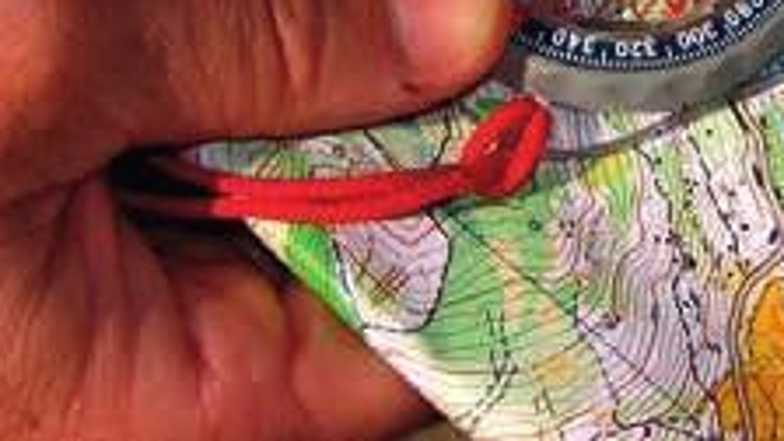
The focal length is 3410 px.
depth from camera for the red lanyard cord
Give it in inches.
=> 16.2 inches
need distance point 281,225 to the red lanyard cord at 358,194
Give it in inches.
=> 0.4 inches
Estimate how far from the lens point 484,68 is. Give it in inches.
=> 16.4 inches
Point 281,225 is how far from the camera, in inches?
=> 16.2 inches
